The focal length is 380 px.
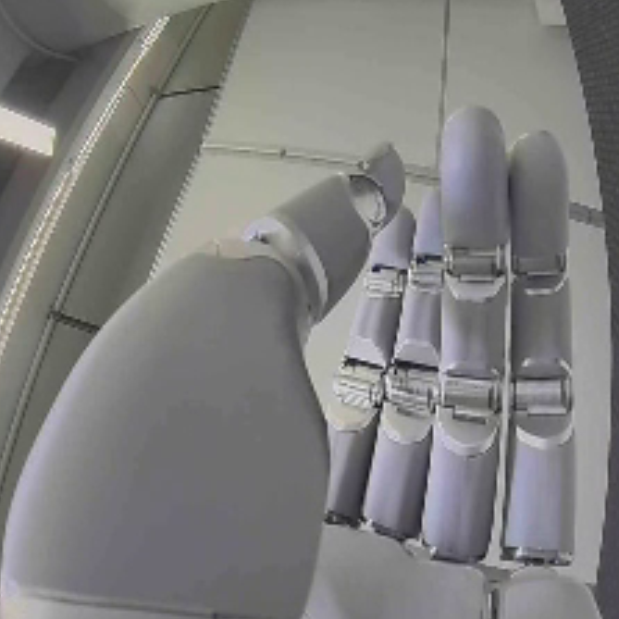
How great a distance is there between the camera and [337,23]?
4.317 ft

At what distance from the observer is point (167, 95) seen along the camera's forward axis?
5.816 feet

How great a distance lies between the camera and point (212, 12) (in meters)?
1.916

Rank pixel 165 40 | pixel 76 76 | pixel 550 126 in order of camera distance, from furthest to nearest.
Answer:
pixel 165 40
pixel 76 76
pixel 550 126

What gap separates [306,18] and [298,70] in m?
0.250

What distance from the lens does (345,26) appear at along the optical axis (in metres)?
1.302

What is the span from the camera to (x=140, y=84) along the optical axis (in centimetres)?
171.7

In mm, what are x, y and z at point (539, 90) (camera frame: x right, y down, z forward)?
(801, -600, 1089)

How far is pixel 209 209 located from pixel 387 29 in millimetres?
856

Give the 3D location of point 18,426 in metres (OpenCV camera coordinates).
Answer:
(-1.274, 0.416, 1.328)

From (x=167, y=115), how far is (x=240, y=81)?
590mm

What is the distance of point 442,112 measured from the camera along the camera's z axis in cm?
111.2

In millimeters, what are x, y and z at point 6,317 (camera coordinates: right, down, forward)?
(-1077, 26, 1085)

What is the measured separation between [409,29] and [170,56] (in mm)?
1367

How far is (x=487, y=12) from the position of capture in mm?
1208

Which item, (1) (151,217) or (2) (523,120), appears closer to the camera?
(2) (523,120)

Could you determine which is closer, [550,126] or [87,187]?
[550,126]

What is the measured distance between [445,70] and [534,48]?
376mm

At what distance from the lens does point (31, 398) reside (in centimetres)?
139.1

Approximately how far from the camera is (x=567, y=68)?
1.090 metres

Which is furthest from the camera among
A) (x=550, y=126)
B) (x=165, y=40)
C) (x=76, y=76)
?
(x=165, y=40)

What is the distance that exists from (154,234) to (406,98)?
1.091 meters

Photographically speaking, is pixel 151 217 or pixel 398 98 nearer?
pixel 398 98
